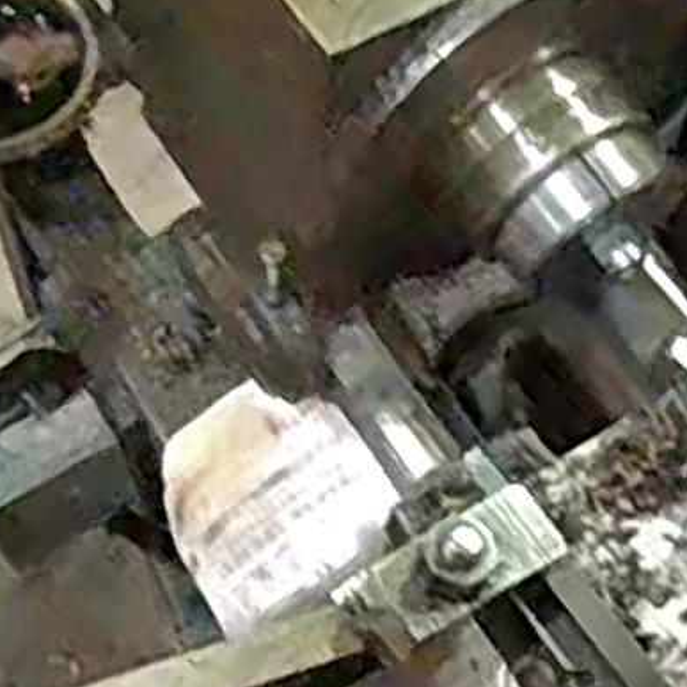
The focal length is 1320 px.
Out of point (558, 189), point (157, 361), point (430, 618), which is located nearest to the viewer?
point (430, 618)

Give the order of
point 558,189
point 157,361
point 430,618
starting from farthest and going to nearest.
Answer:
point 157,361 > point 558,189 > point 430,618

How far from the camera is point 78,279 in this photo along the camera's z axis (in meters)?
0.714

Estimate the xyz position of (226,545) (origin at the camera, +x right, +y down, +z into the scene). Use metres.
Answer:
(-0.057, 0.099, 0.640)

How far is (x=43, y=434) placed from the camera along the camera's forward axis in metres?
0.714

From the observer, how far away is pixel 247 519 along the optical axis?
2.075 ft

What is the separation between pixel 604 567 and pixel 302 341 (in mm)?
172

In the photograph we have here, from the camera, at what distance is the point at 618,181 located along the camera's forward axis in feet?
1.419

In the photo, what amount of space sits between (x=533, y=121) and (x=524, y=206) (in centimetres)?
2.8

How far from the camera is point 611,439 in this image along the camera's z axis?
450 millimetres

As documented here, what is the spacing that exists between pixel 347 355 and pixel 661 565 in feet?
0.538

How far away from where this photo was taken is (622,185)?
17.04 inches

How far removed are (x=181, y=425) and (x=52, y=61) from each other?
215mm

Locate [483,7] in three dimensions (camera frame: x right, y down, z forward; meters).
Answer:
(0.044, -0.105, 0.416)

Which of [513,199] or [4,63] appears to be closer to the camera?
[513,199]

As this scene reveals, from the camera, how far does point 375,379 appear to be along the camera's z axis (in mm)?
538

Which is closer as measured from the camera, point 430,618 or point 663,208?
point 430,618

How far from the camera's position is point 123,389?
69.1 centimetres

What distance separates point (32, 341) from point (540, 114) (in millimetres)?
371

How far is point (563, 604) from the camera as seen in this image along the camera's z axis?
41.8cm

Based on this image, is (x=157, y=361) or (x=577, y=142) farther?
(x=157, y=361)

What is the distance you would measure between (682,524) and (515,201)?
0.120 m

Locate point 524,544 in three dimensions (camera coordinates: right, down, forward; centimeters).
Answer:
(5.2, 5.8, 38.4)
